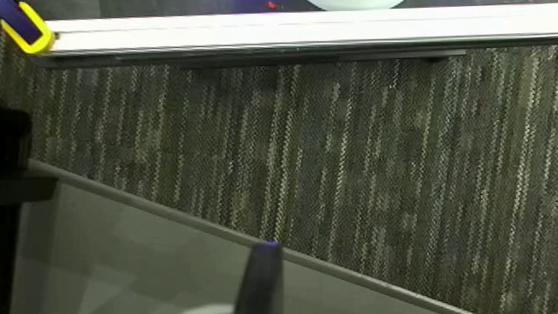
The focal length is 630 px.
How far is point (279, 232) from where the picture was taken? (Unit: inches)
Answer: Depth: 53 inches.
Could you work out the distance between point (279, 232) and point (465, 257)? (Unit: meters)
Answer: About 0.40 meters, straight-line.
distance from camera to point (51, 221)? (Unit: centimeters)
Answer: Estimated at 140 centimeters.
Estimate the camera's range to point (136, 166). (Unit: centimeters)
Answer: 137 centimeters or so.
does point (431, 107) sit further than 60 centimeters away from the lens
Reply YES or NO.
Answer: YES
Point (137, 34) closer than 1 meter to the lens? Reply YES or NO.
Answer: YES
